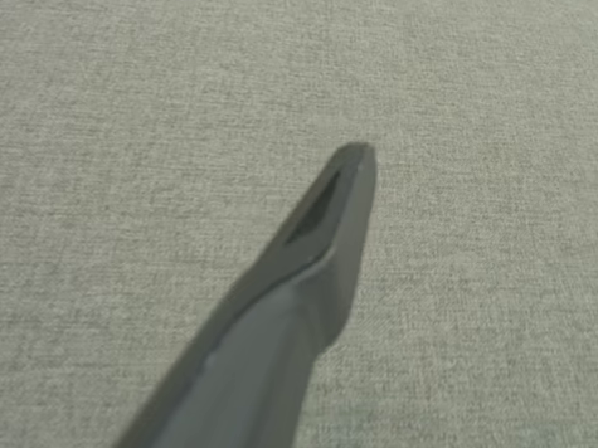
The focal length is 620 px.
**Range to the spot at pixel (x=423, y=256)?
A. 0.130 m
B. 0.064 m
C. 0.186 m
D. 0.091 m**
C

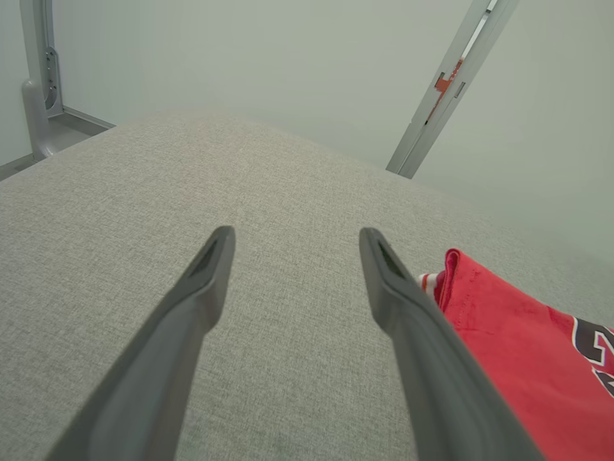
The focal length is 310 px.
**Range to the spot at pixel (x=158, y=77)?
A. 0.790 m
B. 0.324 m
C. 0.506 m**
A

